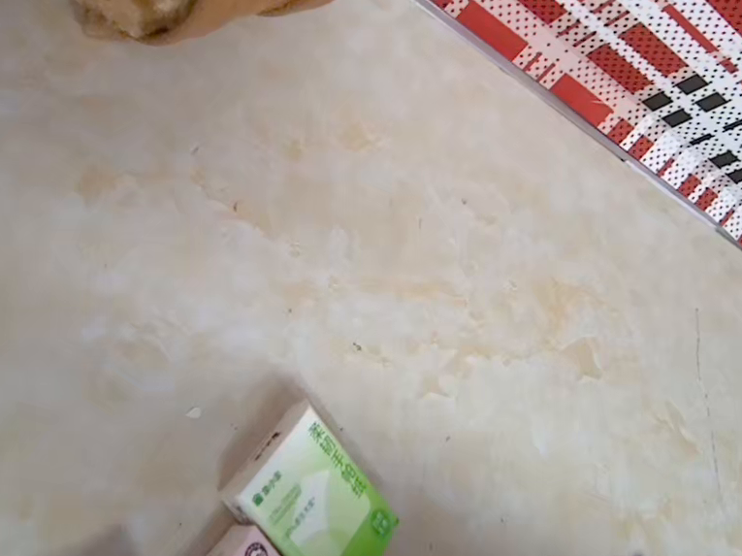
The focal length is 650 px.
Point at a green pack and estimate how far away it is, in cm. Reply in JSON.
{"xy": [299, 489], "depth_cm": 29.5}
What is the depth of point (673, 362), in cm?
55.7
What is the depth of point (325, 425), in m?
0.314
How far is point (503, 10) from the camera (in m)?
0.555
